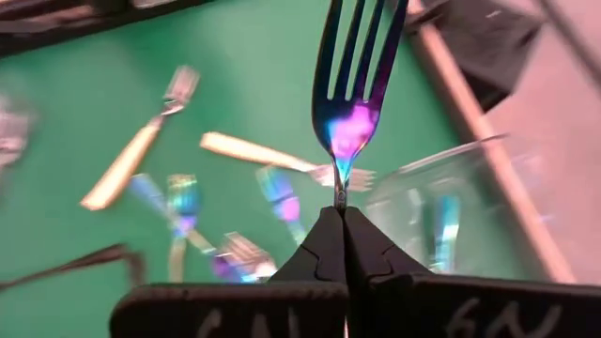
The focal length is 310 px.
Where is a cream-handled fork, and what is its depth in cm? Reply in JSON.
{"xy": [223, 145], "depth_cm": 38.0}
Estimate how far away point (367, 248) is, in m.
0.074
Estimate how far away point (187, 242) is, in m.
0.350
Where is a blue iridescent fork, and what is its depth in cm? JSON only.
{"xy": [345, 117], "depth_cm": 11.0}
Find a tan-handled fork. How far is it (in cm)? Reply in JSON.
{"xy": [111, 184], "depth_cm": 35.8}
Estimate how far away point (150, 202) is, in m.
0.362
